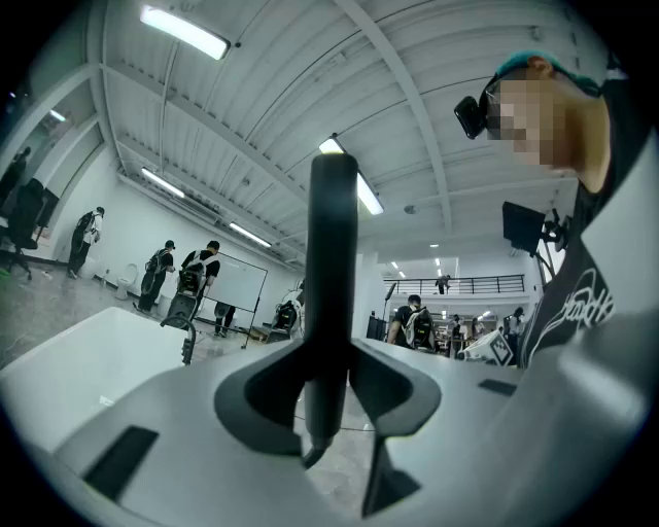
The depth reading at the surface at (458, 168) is 1.3 m.
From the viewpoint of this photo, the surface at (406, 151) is 1.4 m away.
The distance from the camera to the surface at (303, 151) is 1.7 m.
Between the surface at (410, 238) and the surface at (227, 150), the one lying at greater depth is the surface at (410, 238).
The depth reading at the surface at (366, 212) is 2.5 m.
